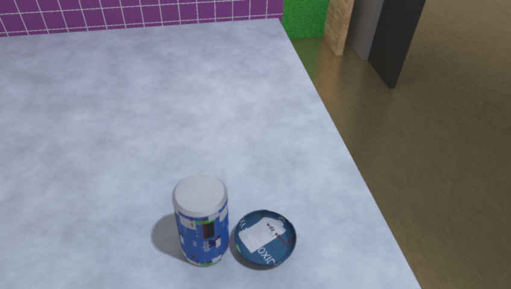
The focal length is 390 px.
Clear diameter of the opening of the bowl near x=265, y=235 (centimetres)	8.4 centimetres
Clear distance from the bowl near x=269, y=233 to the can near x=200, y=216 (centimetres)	0.7 centimetres
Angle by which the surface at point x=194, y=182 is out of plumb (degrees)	90 deg
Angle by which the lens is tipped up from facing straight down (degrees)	45 deg
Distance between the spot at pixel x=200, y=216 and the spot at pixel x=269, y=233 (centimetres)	15.1 centimetres
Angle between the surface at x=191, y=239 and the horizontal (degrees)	90 deg
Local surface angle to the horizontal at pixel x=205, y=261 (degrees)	90 deg
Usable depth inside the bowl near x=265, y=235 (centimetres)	1.7 centimetres
